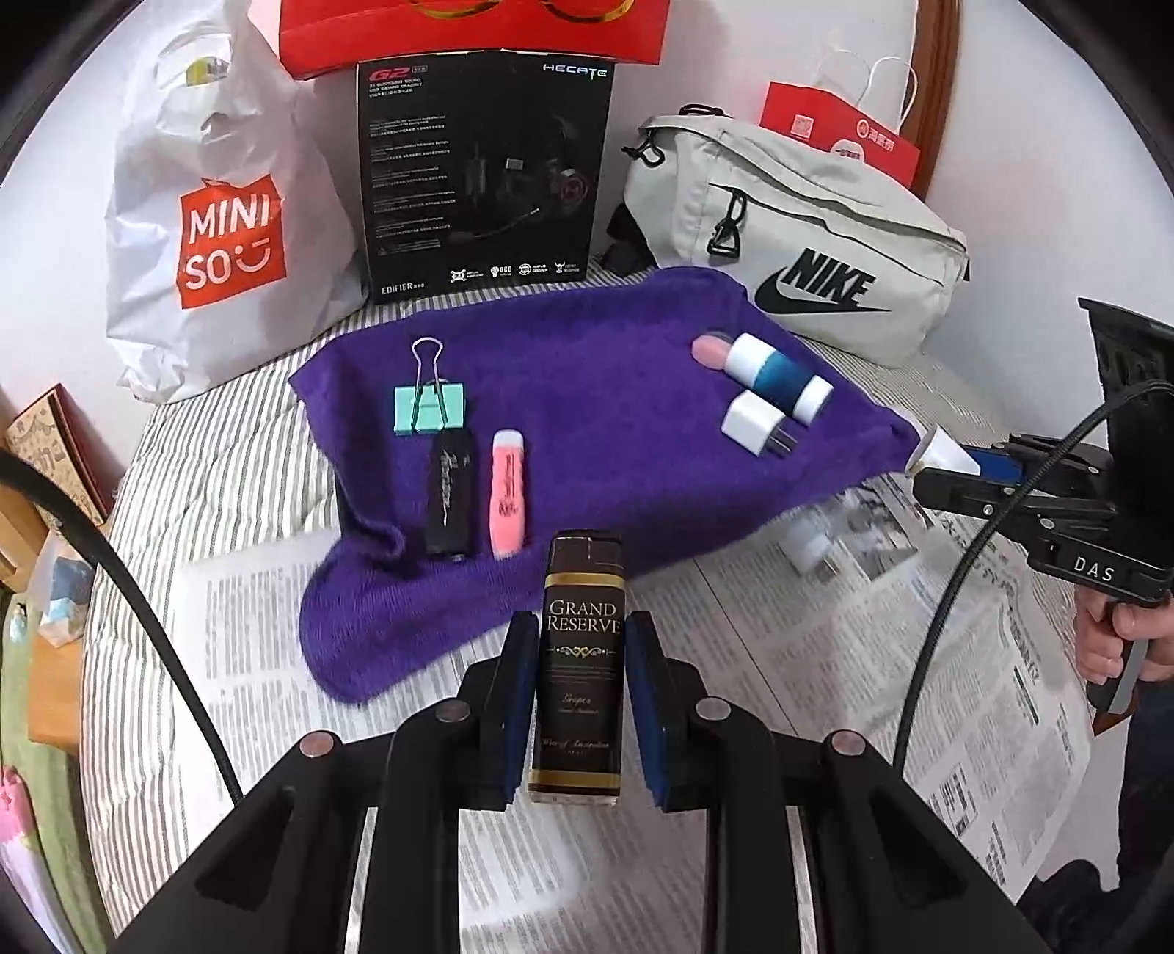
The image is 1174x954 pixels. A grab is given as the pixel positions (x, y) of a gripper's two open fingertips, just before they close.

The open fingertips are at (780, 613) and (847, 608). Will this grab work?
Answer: No

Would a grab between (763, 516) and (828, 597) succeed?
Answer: No

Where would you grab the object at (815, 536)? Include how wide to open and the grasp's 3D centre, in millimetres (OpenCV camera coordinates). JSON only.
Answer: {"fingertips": [[768, 550], [832, 555]], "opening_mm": 41, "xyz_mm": [116, 22, 216]}

